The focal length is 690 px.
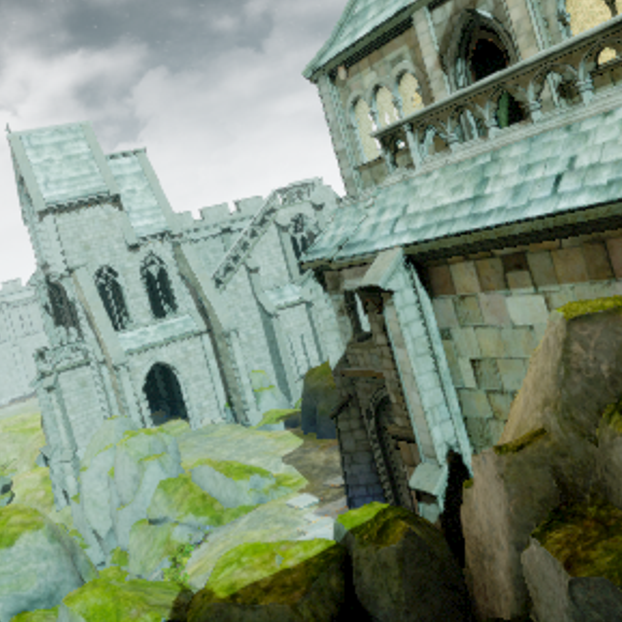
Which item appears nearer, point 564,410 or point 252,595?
point 564,410

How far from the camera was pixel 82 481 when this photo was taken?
35589 mm

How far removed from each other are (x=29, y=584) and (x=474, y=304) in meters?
10.3

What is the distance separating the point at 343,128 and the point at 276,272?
2826cm

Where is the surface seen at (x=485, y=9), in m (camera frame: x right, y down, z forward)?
(3.67, -6.63, 15.57)

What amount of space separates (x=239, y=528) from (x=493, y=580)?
16.5 meters

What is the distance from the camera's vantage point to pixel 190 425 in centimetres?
4493

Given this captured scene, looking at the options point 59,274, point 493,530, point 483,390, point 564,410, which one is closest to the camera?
point 564,410

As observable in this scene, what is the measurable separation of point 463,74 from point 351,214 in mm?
5328

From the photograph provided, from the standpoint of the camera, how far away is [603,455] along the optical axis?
8.79m

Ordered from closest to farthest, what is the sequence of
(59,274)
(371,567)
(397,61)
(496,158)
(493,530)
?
(493,530)
(371,567)
(496,158)
(397,61)
(59,274)

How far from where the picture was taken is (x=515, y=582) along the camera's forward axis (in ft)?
31.5

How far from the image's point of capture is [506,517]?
9.60 m

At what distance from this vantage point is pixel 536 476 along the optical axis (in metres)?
9.33

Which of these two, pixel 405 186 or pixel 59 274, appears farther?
pixel 59 274

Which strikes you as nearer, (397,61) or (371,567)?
(371,567)

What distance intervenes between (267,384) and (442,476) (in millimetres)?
29213

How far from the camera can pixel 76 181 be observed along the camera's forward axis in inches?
1604

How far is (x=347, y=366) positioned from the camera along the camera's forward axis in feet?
72.4

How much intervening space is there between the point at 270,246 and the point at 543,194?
37.3 meters

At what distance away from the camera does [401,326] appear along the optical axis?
14.6 metres

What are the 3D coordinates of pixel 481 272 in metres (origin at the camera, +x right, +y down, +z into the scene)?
(2.98, -0.77, 13.50)

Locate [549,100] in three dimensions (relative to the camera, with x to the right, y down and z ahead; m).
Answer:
(4.71, -4.38, 14.97)
